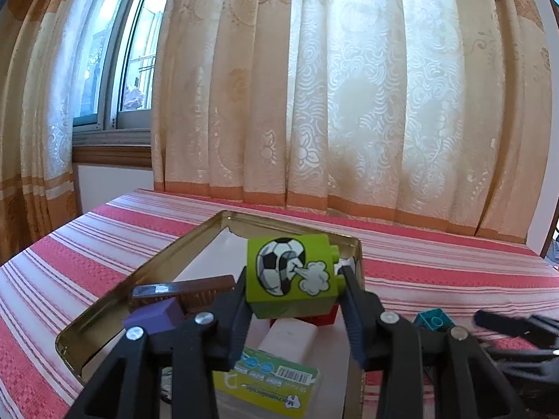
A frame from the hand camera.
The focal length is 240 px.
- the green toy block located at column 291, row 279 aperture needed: 3.7 centimeters
